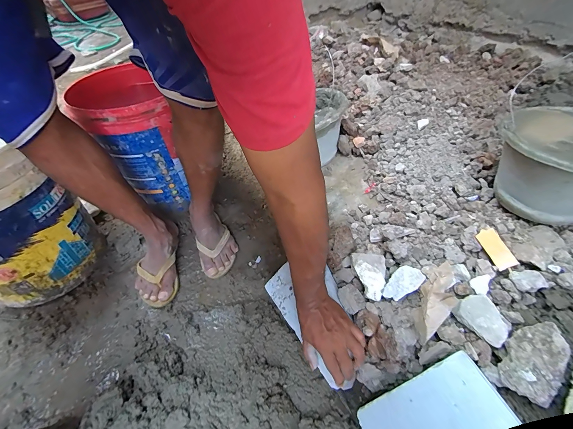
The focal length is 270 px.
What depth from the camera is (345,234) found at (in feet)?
1.895

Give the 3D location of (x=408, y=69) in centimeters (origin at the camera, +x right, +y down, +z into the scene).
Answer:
(45.2, -53.6, 99.6)

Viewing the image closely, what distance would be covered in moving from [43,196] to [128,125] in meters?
0.233

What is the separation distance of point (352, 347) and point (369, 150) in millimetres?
507

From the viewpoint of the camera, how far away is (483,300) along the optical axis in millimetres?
447

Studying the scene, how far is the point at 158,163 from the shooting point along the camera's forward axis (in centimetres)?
71.9

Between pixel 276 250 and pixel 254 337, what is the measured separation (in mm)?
250

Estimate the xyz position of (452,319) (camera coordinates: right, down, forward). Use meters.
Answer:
(0.296, 0.187, 0.481)

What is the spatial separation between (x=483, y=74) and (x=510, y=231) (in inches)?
33.24

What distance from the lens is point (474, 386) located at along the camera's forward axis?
0.378 m

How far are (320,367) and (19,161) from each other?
26.85 inches

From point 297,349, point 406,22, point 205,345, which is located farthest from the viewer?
point 406,22

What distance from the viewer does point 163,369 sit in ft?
1.713

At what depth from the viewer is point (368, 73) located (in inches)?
40.57

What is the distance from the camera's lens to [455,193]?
605 mm

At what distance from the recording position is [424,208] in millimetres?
597

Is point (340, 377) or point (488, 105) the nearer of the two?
point (340, 377)

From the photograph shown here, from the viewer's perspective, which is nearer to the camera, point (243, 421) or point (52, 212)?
point (243, 421)

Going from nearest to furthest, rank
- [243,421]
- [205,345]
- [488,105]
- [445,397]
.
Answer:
[445,397], [243,421], [205,345], [488,105]

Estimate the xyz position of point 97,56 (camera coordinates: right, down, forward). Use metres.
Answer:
(-1.301, -1.094, 1.887)

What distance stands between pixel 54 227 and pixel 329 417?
68.8 centimetres

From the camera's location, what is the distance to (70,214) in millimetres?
659

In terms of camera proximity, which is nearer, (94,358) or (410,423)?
(410,423)
